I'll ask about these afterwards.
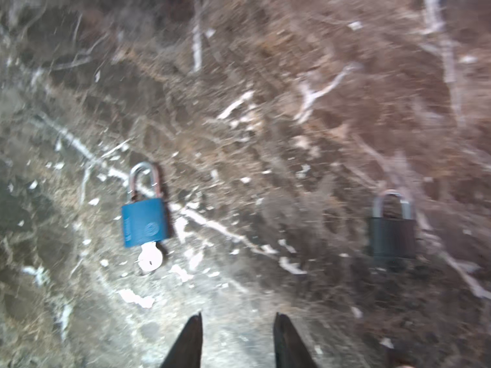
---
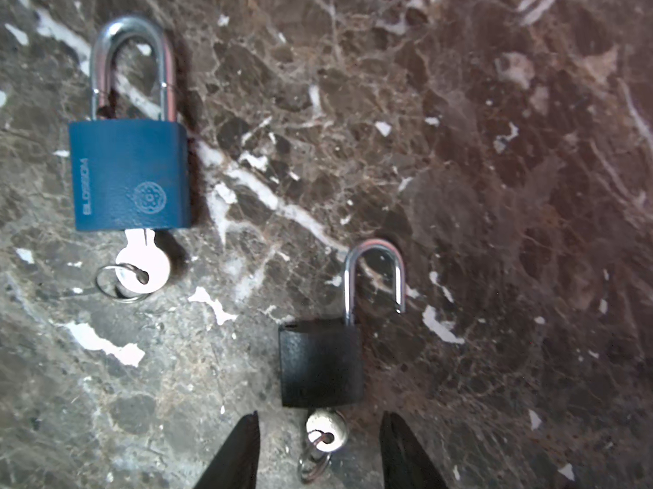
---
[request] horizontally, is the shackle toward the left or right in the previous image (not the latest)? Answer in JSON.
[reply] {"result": "right"}
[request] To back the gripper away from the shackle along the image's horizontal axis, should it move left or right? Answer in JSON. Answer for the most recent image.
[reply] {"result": "right"}
